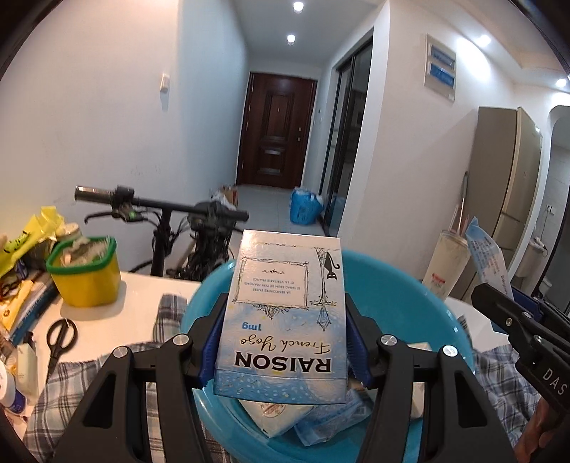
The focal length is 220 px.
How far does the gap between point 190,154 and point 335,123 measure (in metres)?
1.963

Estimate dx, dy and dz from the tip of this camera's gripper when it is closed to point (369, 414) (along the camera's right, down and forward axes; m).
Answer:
(0.091, 0.152, 0.037)

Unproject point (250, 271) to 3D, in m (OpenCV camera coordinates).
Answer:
(-0.016, 0.015, 0.104)

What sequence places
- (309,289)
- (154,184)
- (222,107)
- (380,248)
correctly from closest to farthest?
(309,289) < (154,184) < (380,248) < (222,107)

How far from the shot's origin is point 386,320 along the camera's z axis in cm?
30.9

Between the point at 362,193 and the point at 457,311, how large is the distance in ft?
3.724

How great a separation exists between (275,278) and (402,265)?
1.871 metres

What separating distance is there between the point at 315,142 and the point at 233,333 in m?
3.554

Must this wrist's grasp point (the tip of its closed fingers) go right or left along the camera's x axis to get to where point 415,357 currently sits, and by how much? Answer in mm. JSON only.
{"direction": "right", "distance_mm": 50}

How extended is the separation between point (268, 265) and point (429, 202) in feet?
5.753

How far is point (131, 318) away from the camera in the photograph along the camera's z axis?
0.266 metres

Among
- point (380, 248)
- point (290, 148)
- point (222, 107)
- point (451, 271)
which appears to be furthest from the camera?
point (290, 148)

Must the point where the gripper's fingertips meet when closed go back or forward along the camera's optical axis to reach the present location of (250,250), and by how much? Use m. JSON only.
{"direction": "back", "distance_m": 0.020}

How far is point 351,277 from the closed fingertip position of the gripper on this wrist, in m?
0.247

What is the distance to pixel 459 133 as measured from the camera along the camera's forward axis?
1142 mm

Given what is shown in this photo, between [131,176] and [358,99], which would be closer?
[131,176]

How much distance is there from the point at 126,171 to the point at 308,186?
3108mm

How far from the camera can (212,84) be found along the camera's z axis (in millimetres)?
1487

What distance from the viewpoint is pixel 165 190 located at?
3.804 ft

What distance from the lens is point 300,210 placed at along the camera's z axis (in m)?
2.622

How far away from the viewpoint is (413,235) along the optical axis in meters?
1.539

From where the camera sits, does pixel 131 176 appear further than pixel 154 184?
No

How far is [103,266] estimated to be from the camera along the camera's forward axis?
24.2cm

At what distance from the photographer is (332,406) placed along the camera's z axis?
0.176m

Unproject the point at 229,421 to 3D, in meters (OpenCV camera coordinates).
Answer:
(-0.038, 0.124, 0.108)

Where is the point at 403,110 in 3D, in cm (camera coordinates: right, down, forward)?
(78.5, -86.2, 111.1)
